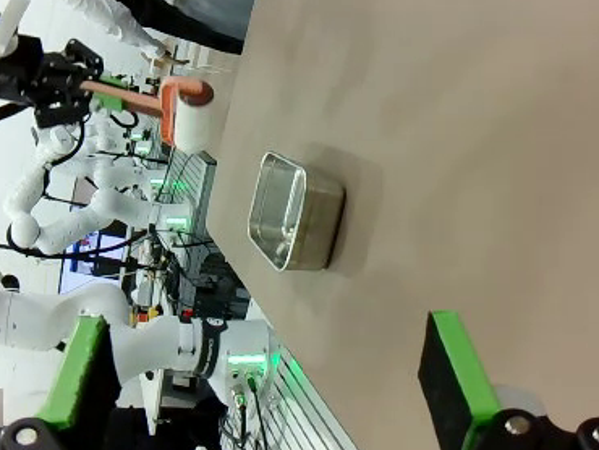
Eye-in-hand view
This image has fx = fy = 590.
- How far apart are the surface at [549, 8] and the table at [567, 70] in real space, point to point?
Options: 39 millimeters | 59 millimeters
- 59 millimeters
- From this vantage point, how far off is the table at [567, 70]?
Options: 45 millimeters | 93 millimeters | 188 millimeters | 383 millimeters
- 383 millimeters
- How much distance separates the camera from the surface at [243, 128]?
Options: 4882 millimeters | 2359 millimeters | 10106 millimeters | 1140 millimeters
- 1140 millimeters
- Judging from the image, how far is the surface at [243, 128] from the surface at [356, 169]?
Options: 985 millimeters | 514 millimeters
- 514 millimeters
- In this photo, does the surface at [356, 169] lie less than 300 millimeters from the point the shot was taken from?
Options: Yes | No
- No
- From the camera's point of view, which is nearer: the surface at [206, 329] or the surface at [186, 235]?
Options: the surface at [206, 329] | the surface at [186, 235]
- the surface at [206, 329]
